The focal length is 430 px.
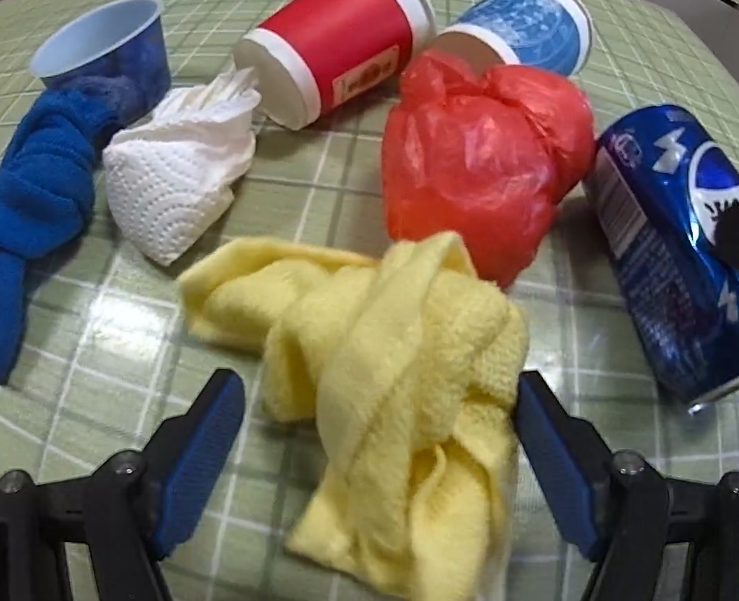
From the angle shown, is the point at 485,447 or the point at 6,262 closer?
the point at 485,447

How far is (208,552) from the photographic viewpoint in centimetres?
10.6

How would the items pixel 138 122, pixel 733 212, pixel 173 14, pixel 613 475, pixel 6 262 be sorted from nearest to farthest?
pixel 613 475
pixel 733 212
pixel 6 262
pixel 138 122
pixel 173 14

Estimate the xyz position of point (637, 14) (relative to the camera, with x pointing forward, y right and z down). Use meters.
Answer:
(0.320, 0.294, -0.304)

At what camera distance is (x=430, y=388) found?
0.296 feet

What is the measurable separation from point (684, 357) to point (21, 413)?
0.775ft

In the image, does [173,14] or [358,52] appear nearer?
[358,52]

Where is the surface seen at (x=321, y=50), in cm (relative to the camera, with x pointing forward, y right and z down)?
(15.3, -2.0, -10.2)

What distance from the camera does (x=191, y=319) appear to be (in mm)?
136

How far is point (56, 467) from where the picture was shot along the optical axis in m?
0.112

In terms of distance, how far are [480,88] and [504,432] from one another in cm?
11.0

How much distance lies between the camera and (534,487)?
12.0 cm

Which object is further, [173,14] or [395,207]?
[173,14]

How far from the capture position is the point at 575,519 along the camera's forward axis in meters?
0.070

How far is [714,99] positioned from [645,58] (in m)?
0.075

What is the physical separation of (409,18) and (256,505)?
0.203 meters

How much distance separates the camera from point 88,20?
0.577ft

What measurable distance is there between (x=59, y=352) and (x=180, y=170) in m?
0.085

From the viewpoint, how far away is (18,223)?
12.5 centimetres

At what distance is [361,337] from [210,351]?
70 mm

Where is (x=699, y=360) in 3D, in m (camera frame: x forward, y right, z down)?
(0.107, 0.105, 0.022)

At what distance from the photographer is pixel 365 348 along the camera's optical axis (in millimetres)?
90

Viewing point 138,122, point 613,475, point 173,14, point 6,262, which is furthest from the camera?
point 173,14
